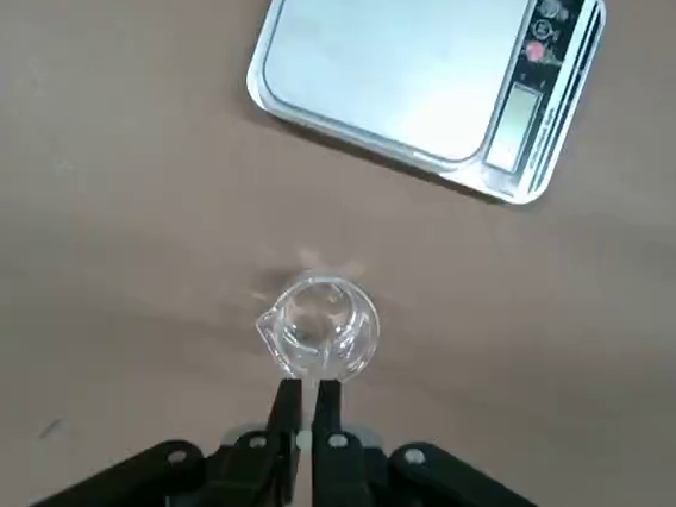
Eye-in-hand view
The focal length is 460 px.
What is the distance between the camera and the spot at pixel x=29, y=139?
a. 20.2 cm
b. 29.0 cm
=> b
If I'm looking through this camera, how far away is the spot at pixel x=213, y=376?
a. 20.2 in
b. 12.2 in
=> b
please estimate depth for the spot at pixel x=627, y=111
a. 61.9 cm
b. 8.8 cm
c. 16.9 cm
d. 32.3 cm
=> d
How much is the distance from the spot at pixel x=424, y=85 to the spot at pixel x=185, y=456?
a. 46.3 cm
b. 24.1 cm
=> b
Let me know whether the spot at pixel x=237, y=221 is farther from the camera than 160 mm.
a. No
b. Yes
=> b
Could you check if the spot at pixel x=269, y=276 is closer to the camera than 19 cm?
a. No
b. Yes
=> a
